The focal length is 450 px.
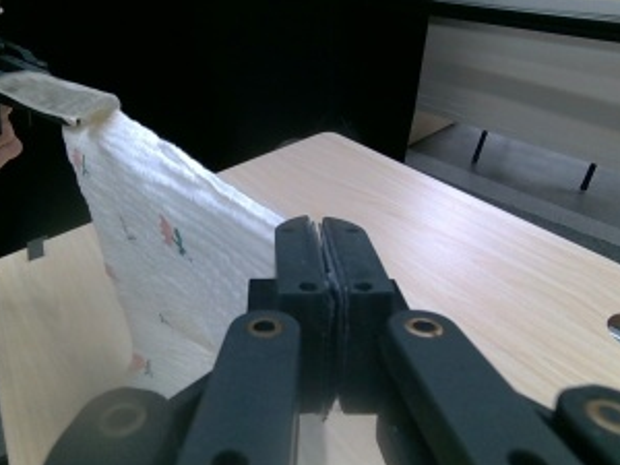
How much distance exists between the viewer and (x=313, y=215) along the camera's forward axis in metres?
0.621

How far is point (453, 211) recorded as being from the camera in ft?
2.002

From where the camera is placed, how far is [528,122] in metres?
1.638

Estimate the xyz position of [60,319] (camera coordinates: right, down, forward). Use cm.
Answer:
(-28.1, 9.8, 48.6)

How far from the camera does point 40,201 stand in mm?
1158

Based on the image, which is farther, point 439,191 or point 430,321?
point 439,191

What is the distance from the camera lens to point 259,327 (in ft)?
0.234

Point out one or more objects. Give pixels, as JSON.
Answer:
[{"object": "cloth", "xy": [168, 249]}]

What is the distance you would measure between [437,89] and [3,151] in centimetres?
175.4

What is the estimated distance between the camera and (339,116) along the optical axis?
1506mm

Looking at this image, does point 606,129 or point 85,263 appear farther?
point 606,129

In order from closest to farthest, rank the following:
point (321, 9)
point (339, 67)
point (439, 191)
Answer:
point (439, 191)
point (321, 9)
point (339, 67)

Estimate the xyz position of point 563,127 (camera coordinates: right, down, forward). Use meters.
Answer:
(0.845, -0.354, 1.561)

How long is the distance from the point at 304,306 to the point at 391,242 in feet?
1.626

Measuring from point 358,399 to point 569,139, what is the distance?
174.9 centimetres

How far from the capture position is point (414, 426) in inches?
2.63

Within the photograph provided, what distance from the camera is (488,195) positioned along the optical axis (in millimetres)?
1855

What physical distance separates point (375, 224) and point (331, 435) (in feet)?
0.976
